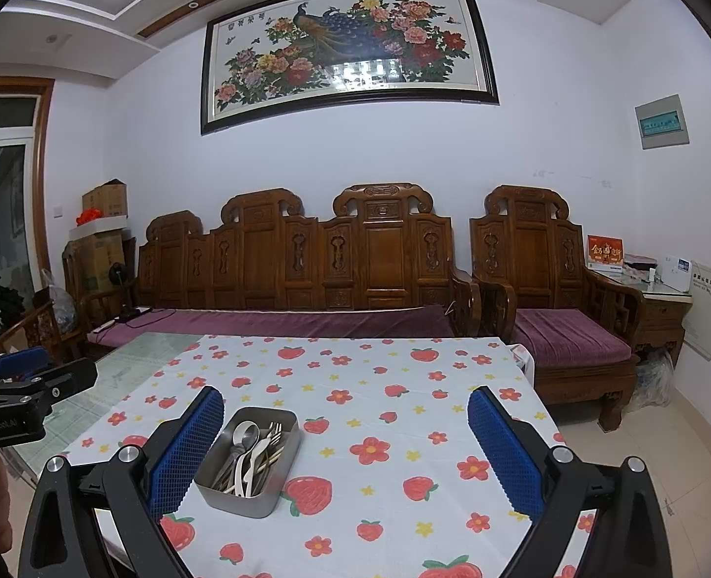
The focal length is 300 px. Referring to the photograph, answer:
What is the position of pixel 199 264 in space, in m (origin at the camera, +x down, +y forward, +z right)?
(-0.168, 1.737, -0.983)

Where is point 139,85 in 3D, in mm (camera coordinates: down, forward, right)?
(-1701, 1562, -1720)

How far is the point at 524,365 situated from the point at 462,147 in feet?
3.787

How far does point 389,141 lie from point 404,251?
61.1 centimetres

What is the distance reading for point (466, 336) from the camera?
100.1cm

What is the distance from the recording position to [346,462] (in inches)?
17.52

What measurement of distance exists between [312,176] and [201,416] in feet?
5.458

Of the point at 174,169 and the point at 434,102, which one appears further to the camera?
the point at 174,169

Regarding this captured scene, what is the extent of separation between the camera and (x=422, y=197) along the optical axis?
59.02 inches

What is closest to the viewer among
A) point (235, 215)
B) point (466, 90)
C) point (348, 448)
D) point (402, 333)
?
point (348, 448)

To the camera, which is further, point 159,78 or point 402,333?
point 159,78

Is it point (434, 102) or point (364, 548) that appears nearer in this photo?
point (364, 548)

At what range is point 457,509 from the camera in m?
0.327

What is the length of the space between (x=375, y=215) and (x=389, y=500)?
138.8cm

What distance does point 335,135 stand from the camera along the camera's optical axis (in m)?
1.526

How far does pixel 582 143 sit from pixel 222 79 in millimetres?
2272

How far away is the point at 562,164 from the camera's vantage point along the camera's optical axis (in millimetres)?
1332

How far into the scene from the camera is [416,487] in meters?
0.380

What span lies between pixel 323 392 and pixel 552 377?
0.830 m

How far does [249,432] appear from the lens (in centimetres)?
48.7

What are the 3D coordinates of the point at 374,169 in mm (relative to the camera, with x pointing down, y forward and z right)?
(-645, 1542, 103)

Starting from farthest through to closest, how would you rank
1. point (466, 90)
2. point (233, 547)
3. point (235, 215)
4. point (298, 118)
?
1. point (235, 215)
2. point (298, 118)
3. point (466, 90)
4. point (233, 547)

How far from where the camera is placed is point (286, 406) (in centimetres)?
60.7
